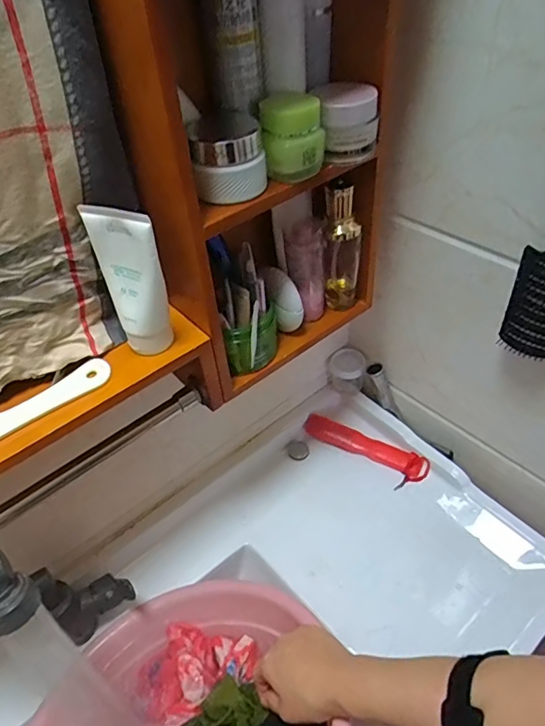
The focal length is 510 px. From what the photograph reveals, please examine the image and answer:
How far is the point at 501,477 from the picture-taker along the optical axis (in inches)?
30.38

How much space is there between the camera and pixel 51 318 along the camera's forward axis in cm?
44.3

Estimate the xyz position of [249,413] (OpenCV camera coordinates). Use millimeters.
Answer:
(-39, 83, 837)

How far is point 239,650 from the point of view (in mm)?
649

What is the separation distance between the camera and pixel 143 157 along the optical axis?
404mm

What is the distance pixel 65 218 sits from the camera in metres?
0.412

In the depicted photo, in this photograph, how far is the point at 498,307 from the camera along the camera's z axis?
23.71 inches

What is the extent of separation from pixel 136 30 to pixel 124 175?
124 millimetres

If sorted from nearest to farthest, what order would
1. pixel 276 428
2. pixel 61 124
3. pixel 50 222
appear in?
1. pixel 61 124
2. pixel 50 222
3. pixel 276 428

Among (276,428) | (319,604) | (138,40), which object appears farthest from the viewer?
(276,428)

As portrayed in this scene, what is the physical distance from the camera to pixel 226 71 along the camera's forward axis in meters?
0.433

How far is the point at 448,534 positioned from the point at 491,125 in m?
0.540

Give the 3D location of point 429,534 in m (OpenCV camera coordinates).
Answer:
(0.231, 0.253, 0.747)

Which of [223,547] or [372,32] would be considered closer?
[372,32]

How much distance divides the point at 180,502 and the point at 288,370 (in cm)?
27.9

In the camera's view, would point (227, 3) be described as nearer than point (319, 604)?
Yes

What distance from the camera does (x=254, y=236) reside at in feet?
2.079

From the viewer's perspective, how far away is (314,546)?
757 millimetres

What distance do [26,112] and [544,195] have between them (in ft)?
1.514

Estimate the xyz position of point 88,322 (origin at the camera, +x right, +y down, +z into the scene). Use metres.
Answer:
(-0.173, -0.039, 0.477)

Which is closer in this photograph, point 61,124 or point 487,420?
point 61,124

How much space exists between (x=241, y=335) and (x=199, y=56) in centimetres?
26.1

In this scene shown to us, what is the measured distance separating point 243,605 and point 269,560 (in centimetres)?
8.3
